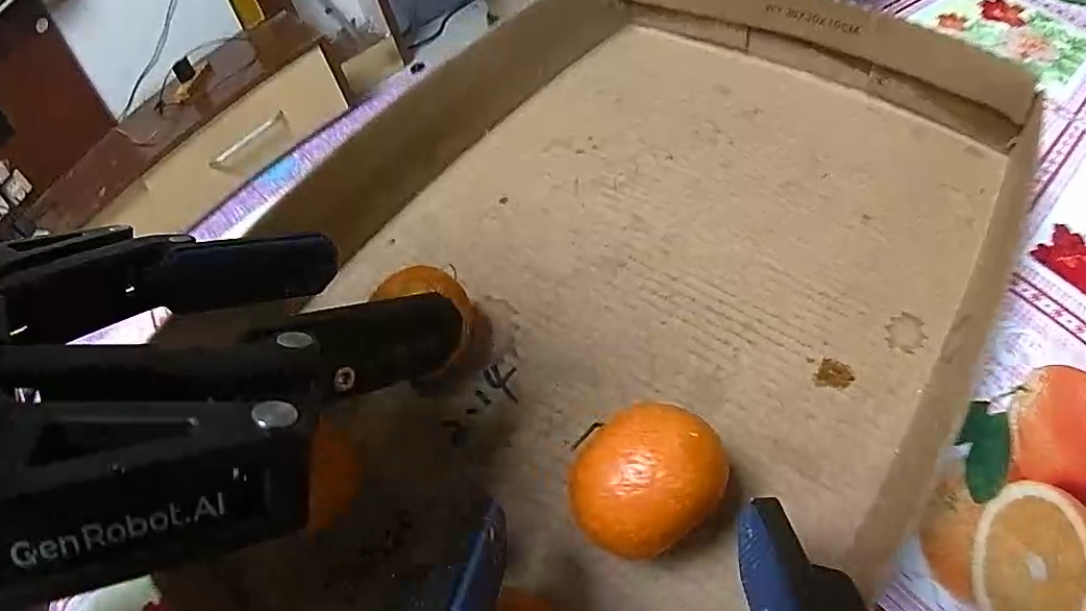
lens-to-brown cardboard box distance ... 21.5 cm
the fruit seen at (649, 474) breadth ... 3.5 cm
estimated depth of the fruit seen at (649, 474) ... 13.1 cm
